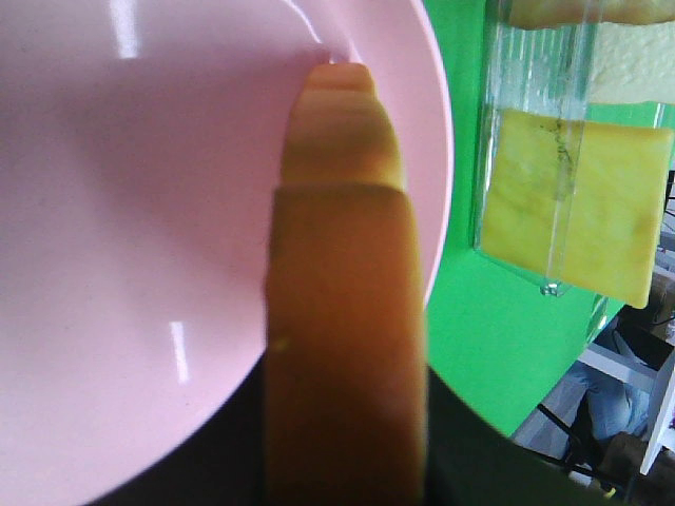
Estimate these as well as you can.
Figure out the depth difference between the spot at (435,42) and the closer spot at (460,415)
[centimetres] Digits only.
8.4

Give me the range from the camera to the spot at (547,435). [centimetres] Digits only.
315.8

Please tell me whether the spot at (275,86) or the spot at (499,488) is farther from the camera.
spot at (275,86)

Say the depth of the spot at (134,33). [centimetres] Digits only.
12.7

